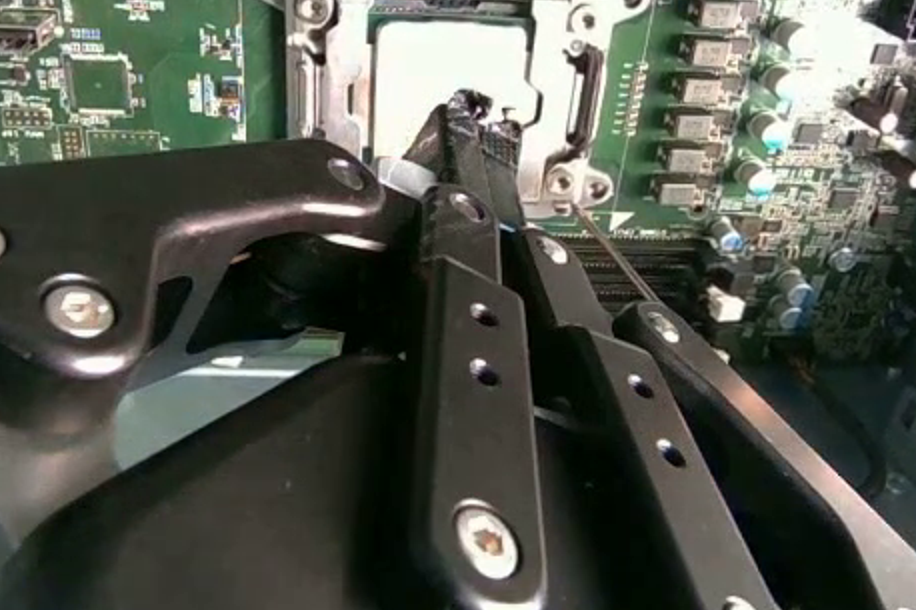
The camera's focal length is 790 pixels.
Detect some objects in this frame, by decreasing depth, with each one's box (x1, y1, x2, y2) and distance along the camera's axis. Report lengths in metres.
cylindrical capacitor: [770, 296, 802, 332]; 0.245 m
cylindrical capacitor: [774, 268, 814, 308]; 0.242 m
cylindrical capacitor: [706, 216, 746, 254]; 0.233 m
cylindrical capacitor: [734, 154, 778, 198]; 0.224 m
cylindrical capacitor: [746, 110, 792, 150]; 0.215 m
cylindrical capacitor: [846, 96, 898, 134]; 0.214 m
cylindrical capacitor: [758, 64, 802, 102]; 0.208 m
cylindrical capacitor: [772, 20, 818, 54]; 0.203 m

